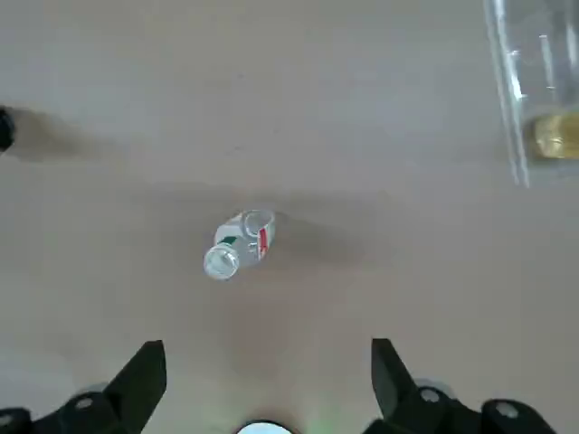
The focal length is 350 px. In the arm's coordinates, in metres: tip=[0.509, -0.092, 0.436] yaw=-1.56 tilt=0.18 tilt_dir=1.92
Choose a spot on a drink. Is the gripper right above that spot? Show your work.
Drink: pixel (237, 244)
Going straight down, the gripper lands at: (331, 205)
Gap right in the picture: about -0.110 m
Gap up in the picture: about -0.030 m
Picture right, in the arm's axes = (cos(yaw), sin(yaw)) = (cos(-1.56), sin(-1.56)) = (0.011, -1.000)
Picture up, in the arm's axes = (-sin(yaw), cos(yaw)) = (1.000, 0.011)
Move = gap right * picture right + gap up * picture up = -0.110 * (0.011, -1.000) + (-0.030) * (1.000, 0.011) = (-0.031, 0.110) m
Target = tip + move = (0.509, -0.092) + (-0.031, 0.110) = (0.478, 0.018) m
Distance to move = sqrt((-0.031)^2 + 0.110^2) = 0.114 m
Lined up (within 0.02 m)? 0.114 >= 0.02, so no
